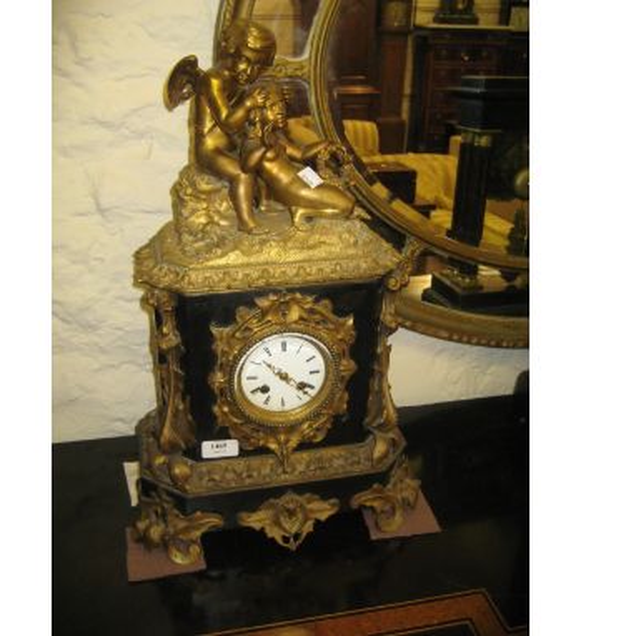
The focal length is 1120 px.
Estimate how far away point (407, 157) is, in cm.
114.1
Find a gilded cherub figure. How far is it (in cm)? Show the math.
Position in the image: (225, 107)
Edge pixels: (235, 20), (238, 227)
Span in pixels = √((238 - 235)² + (227 - 20)²) = 207 px
Actual span ≈ 17.9 cm
Distance = focal length × actual span / span in pixels = 1120 × 17.9 / 207 = 96.9 cm
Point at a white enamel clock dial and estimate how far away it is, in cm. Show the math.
Position in the image: (283, 373)
Edge pixels: (235, 387), (330, 358)
Span in pixels = √((330 - 235)² + (387 - 358)²) = 99 px
Actual span ≈ 8.8 cm
Distance = focal length × actual span / span in pixels = 1120 × 8.8 / 99 = 99.6 cm
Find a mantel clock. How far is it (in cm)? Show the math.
Position in the image: (265, 325)
Edge pixels: (245, 20), (275, 540)
Span in pixels = √((275 - 245)² + (540 - 20)²) = 521 px
Actual span ≈ 46.0 cm
Distance = focal length × actual span / span in pixels = 1120 × 46.0 / 521 = 98.9 cm
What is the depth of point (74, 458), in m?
1.171
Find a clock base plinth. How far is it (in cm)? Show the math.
Position in the image: (248, 488)
Edge pixels: (139, 498), (402, 465)
Span in pixels = √((402 - 139)² + (498 - 465)²) = 265 px
Actual span ≈ 24.3 cm
Distance = focal length × actual span / span in pixels = 1120 × 24.3 / 265 = 102.7 cm
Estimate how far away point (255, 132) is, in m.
0.966
